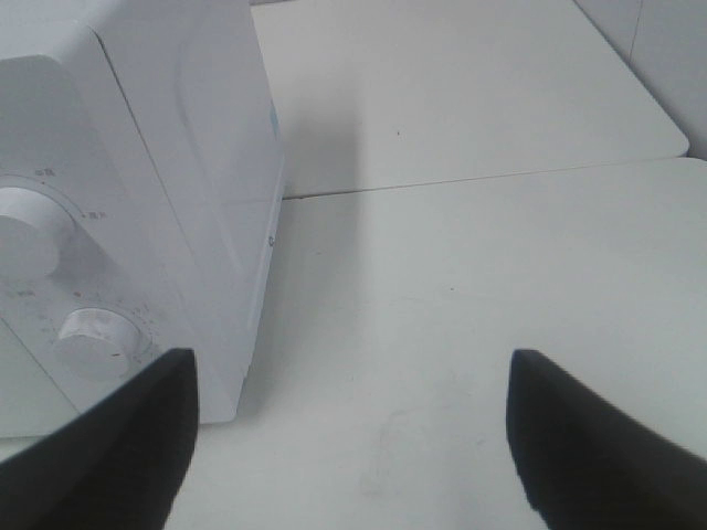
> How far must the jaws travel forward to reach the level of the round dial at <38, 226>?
112 mm
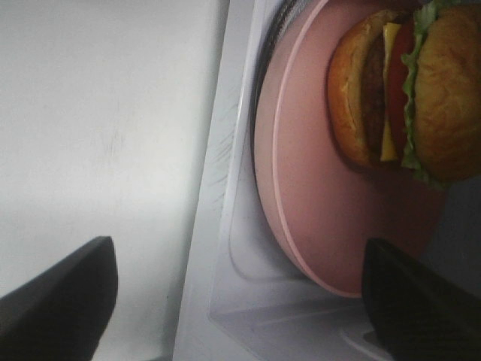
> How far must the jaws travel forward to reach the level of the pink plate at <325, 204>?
131 mm
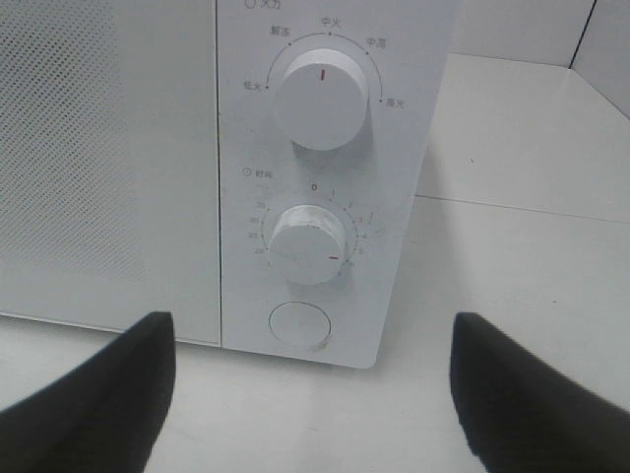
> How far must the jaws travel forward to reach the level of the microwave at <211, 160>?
128 mm
